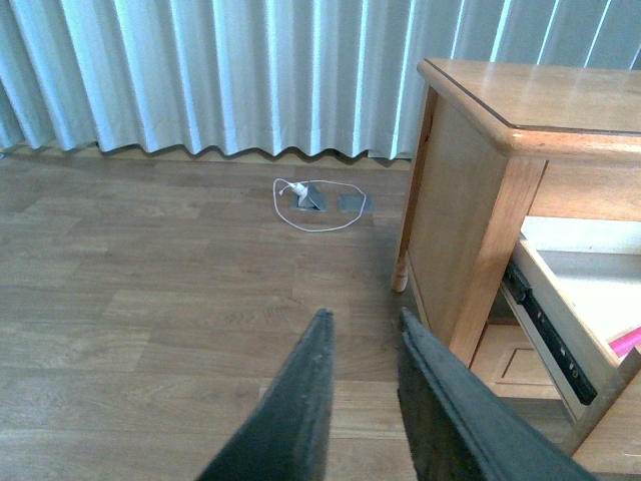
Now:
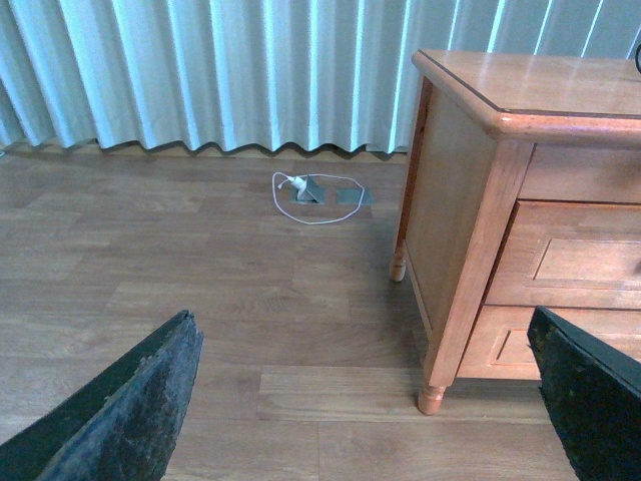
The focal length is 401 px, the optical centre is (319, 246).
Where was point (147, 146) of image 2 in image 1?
[148, 150]
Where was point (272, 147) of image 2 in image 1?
[274, 152]
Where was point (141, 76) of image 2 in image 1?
[142, 80]
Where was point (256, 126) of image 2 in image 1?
[258, 131]
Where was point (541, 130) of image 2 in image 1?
[554, 148]
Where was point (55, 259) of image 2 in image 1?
[52, 265]
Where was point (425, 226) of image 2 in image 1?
[428, 239]
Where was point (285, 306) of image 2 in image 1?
[285, 316]
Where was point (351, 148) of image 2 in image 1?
[352, 154]
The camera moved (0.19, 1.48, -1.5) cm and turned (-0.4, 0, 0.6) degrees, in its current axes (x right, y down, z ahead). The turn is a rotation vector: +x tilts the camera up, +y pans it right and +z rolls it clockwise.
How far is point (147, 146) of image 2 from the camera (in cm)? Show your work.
Match in image 1: (148, 150)
Lens distortion: small
With the camera's turn undone = (148, 150) rotated by (0.4, 0, -0.6) degrees = (147, 149)
Disparity in y = 149 - 146 = 3 px, too small to triangulate
Depth ~ 158.2 cm
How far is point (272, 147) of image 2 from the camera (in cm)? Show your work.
Match in image 1: (274, 152)
Lens distortion: small
With the camera's turn undone = (274, 152) rotated by (0.4, 0, -0.6) degrees = (273, 150)
Disparity in y = 150 - 147 = 3 px, too small to triangulate
Depth ~ 158.9 cm
